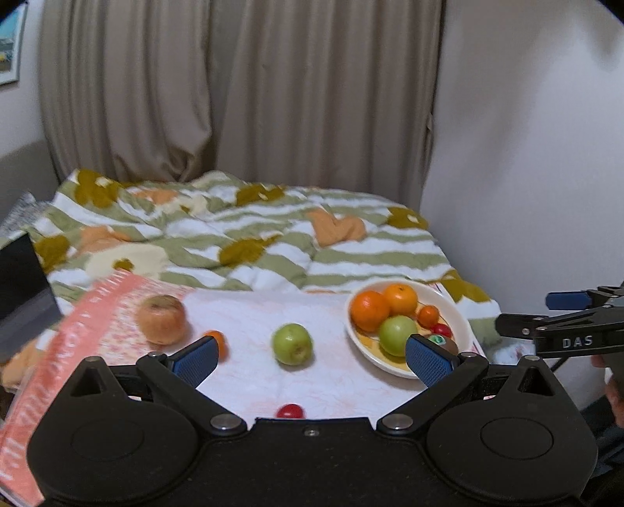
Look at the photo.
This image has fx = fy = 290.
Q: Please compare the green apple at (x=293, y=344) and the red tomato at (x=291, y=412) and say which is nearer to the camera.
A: Going with the red tomato.
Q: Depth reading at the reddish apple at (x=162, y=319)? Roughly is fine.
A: It's 33 cm away.
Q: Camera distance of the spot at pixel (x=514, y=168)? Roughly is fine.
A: 75 cm, roughly.
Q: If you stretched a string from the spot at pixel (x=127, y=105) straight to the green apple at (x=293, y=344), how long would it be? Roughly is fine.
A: I get 143 cm.
